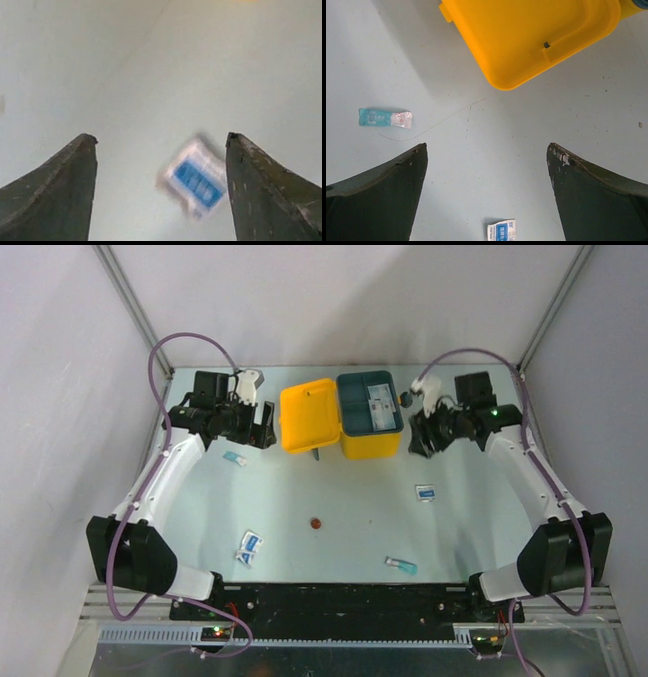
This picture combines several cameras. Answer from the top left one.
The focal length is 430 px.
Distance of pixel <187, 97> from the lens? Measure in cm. 32.8 centimeters
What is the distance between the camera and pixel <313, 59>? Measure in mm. 314 millimeters
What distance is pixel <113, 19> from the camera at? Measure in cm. 32.5 centimeters
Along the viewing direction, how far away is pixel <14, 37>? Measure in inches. 13.2 inches
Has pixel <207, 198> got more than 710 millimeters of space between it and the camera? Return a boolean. False
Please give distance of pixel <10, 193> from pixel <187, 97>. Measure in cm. 24.5 centimeters
